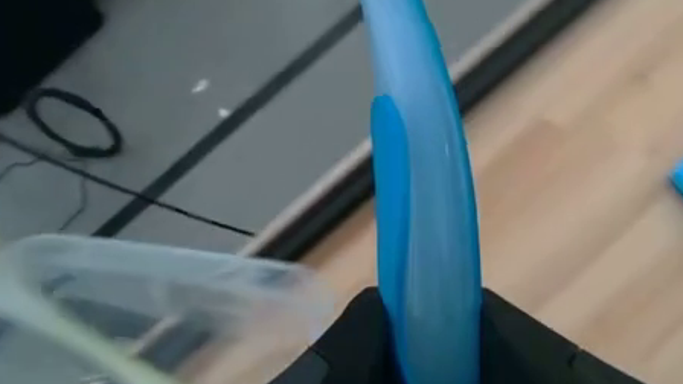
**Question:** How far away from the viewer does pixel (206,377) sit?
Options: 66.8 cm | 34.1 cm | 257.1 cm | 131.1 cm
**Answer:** 34.1 cm

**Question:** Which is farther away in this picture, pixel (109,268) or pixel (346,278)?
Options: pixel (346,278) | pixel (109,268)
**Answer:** pixel (346,278)

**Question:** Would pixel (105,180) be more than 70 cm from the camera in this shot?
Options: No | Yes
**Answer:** Yes

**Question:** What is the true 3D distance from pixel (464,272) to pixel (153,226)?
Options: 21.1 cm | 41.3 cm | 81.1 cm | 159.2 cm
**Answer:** 159.2 cm

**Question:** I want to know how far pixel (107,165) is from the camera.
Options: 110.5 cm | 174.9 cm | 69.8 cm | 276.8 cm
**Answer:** 174.9 cm

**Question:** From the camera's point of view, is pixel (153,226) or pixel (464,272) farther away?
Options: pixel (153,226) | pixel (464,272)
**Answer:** pixel (153,226)

